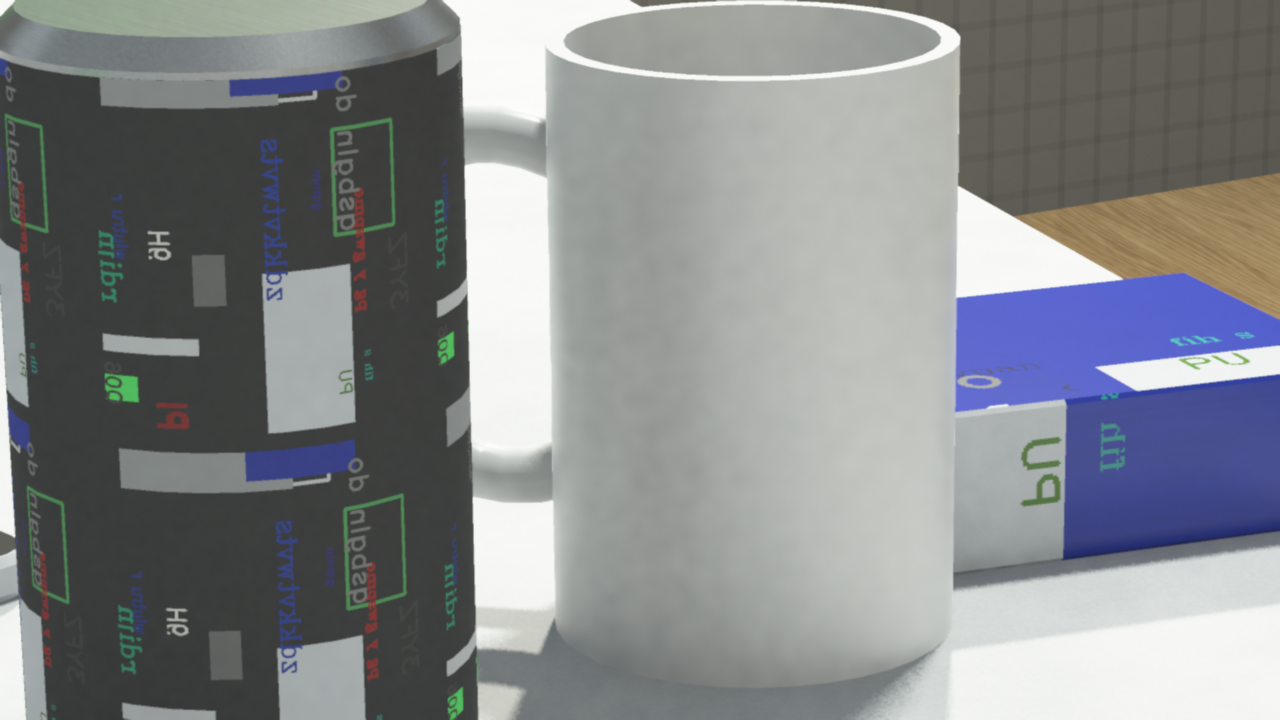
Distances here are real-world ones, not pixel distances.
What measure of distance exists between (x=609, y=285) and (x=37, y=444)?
11.1 cm

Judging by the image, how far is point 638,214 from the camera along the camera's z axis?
1.904 ft

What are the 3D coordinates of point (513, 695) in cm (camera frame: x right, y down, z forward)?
(-2.0, 5.4, 59.4)

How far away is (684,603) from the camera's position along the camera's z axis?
594 mm

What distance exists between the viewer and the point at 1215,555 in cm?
65.6

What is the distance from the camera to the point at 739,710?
58.7 cm

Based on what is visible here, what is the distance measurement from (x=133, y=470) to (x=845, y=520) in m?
0.135

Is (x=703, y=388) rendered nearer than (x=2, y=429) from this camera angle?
Yes

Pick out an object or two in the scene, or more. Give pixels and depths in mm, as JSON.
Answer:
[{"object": "box", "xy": [1112, 421], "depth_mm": 650}]

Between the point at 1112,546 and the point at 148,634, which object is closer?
the point at 148,634

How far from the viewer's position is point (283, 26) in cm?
49.5

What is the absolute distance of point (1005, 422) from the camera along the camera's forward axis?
64.2cm

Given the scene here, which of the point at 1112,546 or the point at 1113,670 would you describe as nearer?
the point at 1113,670

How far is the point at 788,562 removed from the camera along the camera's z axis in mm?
590

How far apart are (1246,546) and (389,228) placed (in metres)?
0.219

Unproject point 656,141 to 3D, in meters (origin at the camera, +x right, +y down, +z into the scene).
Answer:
(0.003, -0.034, 0.575)

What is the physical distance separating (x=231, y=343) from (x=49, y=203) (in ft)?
0.103

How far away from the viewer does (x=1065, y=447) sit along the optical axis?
0.648 meters
